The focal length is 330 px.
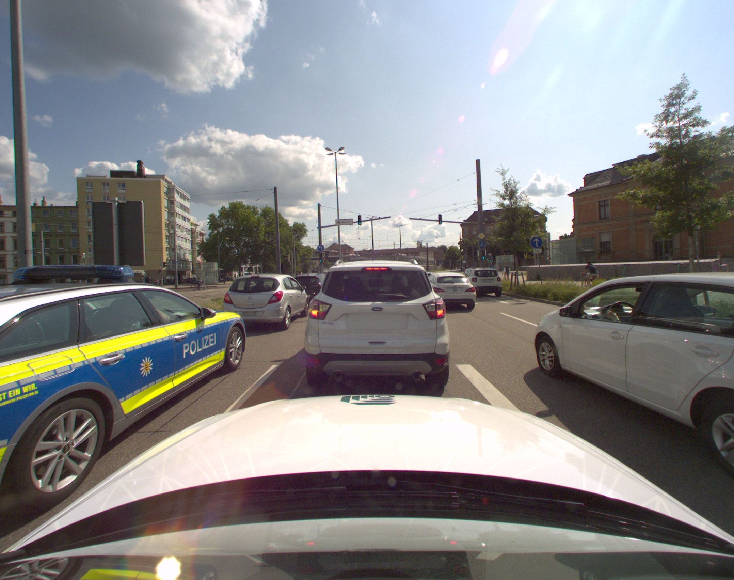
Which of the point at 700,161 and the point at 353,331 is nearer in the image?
the point at 353,331

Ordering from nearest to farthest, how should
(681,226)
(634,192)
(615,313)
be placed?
(615,313), (681,226), (634,192)

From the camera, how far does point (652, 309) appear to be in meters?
3.19

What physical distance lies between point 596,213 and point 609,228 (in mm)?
2515

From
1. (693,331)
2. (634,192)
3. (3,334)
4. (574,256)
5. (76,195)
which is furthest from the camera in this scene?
(76,195)

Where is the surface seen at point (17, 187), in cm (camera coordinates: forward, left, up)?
(558, 609, 176)

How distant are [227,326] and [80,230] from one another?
84.8m

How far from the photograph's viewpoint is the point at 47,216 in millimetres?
65271

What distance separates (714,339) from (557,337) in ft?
6.44

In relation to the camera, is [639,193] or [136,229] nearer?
[136,229]

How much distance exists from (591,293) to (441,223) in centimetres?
2464

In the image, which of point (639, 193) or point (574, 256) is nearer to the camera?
point (639, 193)

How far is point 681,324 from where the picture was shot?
3.00m

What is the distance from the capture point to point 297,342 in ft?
23.6

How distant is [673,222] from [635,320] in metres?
7.79

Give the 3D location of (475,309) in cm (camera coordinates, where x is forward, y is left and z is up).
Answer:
(1274, -412, -70)

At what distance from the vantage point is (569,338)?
4294 mm

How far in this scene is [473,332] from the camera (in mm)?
8123

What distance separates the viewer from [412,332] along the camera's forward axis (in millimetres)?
3743

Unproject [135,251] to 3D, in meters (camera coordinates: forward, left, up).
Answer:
(8.00, 5.69, 0.94)

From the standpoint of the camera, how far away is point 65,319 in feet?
8.22

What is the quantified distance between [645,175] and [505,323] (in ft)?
17.8

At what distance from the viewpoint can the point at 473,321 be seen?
32.3 ft
